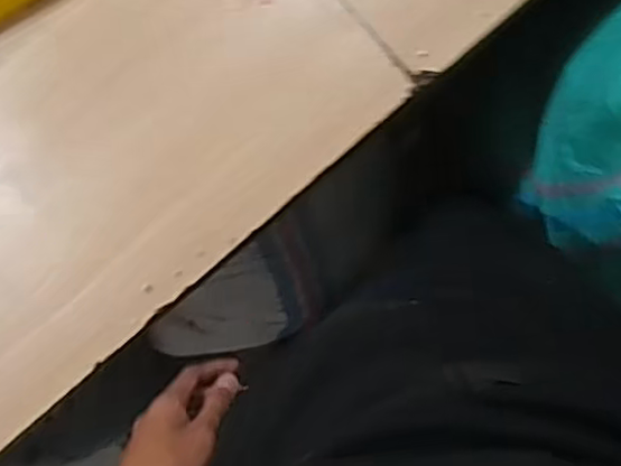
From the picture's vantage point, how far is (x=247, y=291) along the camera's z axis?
120.7cm

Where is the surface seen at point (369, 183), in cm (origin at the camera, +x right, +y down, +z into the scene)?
(9.3, -7.9, 107.8)

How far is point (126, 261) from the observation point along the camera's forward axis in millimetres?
663

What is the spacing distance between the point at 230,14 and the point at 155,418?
1.146 ft

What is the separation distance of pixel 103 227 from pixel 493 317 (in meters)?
0.60

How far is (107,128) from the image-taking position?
2.138ft

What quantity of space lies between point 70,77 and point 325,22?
0.738 feet

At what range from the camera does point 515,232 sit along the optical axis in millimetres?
1031

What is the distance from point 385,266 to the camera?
42.58 inches

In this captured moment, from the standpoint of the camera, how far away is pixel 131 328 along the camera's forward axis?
2.152 feet

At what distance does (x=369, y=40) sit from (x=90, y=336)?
1.163ft

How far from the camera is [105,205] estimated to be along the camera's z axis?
66.1cm

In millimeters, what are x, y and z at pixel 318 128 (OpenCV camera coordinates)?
(10, -98, 650)

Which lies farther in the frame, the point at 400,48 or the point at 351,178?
the point at 351,178

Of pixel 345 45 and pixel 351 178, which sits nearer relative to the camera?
pixel 345 45

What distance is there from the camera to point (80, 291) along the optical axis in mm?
662

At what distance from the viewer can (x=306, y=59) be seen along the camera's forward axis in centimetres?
64.2

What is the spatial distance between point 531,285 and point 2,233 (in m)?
0.69

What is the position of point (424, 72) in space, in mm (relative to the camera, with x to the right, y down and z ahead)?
(104, -148, 623)

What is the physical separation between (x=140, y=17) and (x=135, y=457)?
36.2 centimetres
